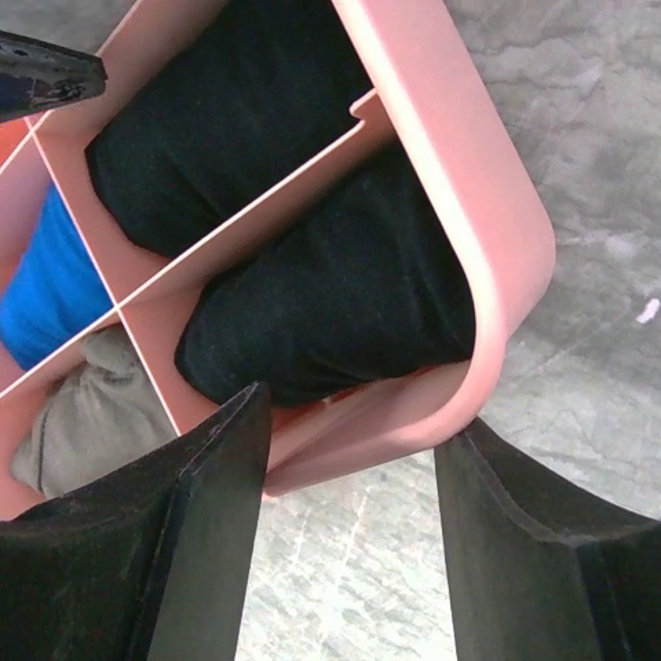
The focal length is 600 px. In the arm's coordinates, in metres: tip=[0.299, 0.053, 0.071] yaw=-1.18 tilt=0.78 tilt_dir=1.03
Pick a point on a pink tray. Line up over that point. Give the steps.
Pink tray: pixel (433, 113)
Where the gripper would land: (370, 390)
Offset right in the picture ≈ 0.027 m
Offset up in the picture ≈ 0.067 m
Picture right, in the arm's axes = (cos(yaw), sin(yaw)) = (cos(-1.18), sin(-1.18)) = (0.381, -0.925)
Picture up, in the arm's axes = (-sin(yaw), cos(yaw)) = (0.925, 0.381)
Move = offset right * picture right + offset up * picture up = 0.027 * (0.381, -0.925) + 0.067 * (0.925, 0.381) = (0.072, 0.001) m
Goal = tip + move = (0.299, 0.053) + (0.072, 0.001) = (0.371, 0.054) m
Length of the move = sqrt(0.072^2 + 0.001^2) = 0.072 m
Lined up to begin with (within 0.02 m)? 0.072 >= 0.02, so no
